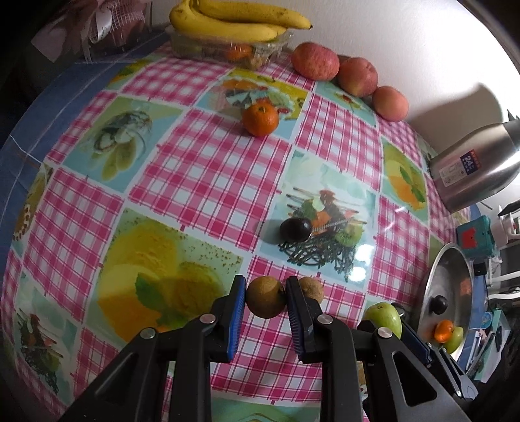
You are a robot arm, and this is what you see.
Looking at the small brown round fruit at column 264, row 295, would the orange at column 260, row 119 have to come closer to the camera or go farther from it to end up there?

Closer.

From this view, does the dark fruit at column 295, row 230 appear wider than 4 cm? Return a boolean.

False

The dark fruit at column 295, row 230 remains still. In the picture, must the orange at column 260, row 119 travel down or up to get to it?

Down.

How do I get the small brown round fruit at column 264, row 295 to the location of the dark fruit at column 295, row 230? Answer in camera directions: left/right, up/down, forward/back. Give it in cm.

2.5 cm to the right; 3.6 cm up; 4.7 cm forward.

